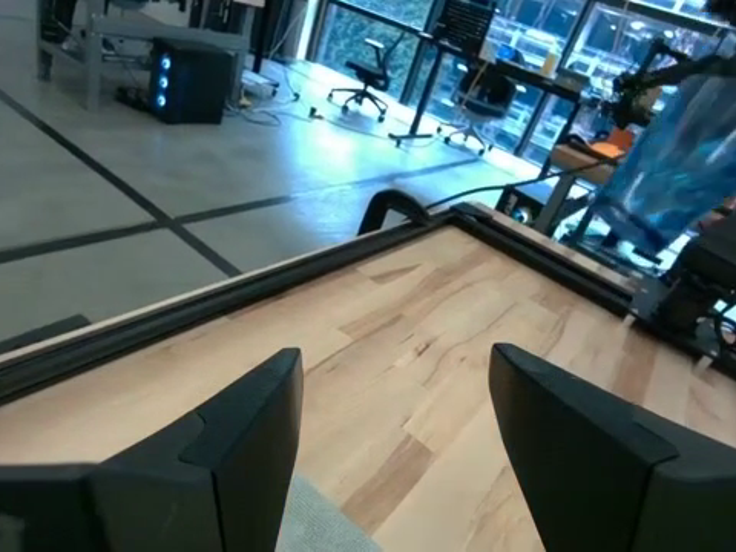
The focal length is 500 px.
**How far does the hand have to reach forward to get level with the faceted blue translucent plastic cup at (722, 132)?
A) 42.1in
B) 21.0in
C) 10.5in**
C

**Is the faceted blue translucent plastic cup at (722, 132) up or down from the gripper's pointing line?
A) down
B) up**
B

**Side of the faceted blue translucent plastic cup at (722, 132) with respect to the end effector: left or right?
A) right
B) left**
A

